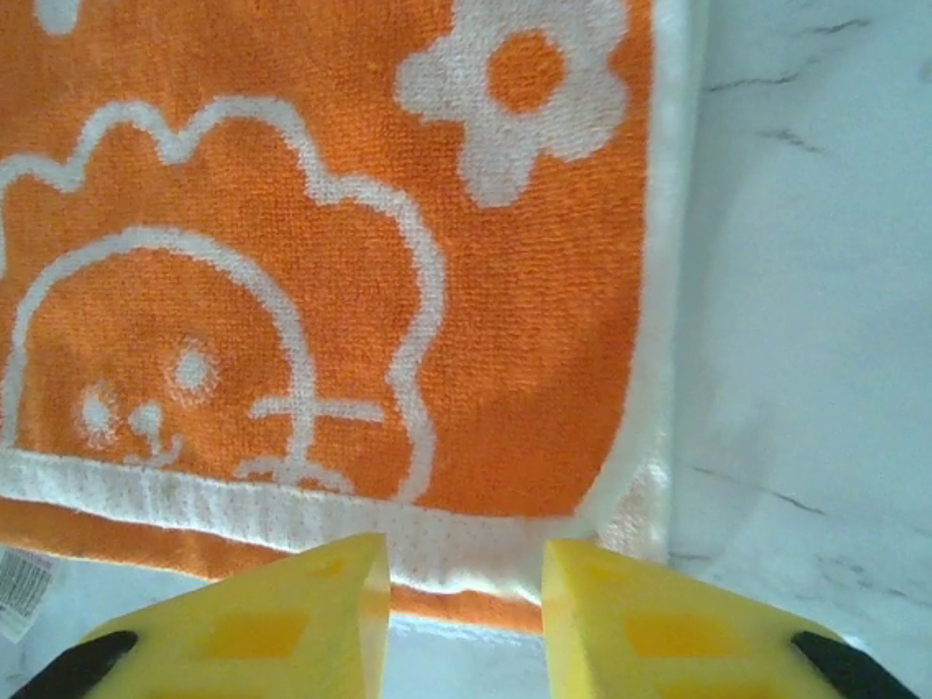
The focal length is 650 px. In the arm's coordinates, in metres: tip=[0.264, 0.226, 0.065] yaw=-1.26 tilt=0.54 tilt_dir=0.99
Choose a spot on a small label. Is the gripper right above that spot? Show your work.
Small label: pixel (13, 589)
Going straight down, the gripper lands at: (545, 486)
Offset right in the image ≈ -0.173 m
Offset up in the image ≈ -0.052 m
Image right, in the arm's axes = (cos(yaw), sin(yaw)) = (cos(-1.26), sin(-1.26)) = (0.306, -0.952)
Image up, in the arm's axes = (-sin(yaw), cos(yaw)) = (0.952, 0.306)
Move = offset right · image right + offset up · image up = -0.173 · (0.306, -0.952) + (-0.052) · (0.952, 0.306) = (-0.102, 0.149) m
New position = tip + move = (0.264, 0.226) + (-0.102, 0.149) = (0.162, 0.375) m
Distance to move = √((-0.102)² + 0.149²) = 0.181 m
Lined up (within 0.02 m)? 0.181 ≥ 0.02, so no
